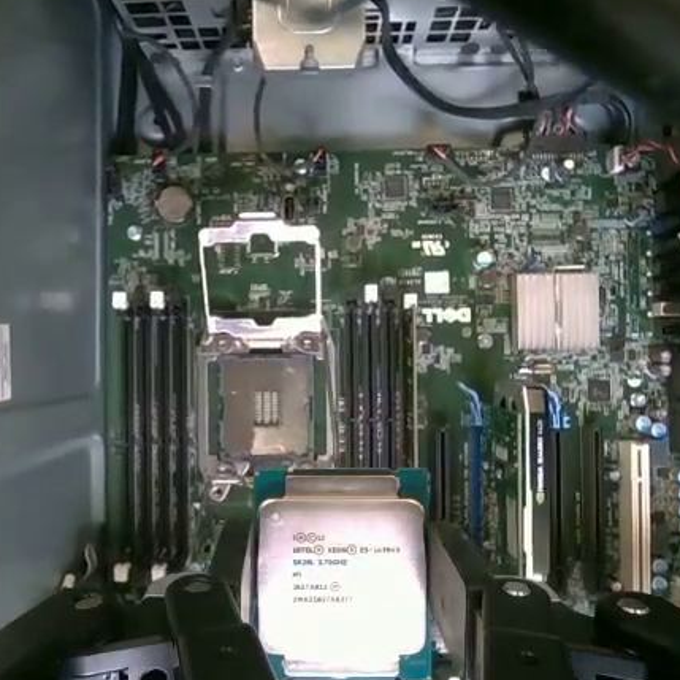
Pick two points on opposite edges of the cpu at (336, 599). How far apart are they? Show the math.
Real size ≈ 4.9 cm
Opposite edges: (336, 471), (336, 679)
Size in the image = 679 - 471 = 208 px
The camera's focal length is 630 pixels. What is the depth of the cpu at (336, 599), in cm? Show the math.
Depth = focal length * real size / size in the image = 630 * 4.9 / 208 = 14.8 cm
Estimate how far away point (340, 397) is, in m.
0.344
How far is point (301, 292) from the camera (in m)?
0.347
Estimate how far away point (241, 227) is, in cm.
31.4
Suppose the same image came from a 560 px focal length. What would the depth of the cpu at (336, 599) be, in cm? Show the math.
Depth = focal length * real size / size in the image = 560 * 4.9 / 208 = 13.2 cm
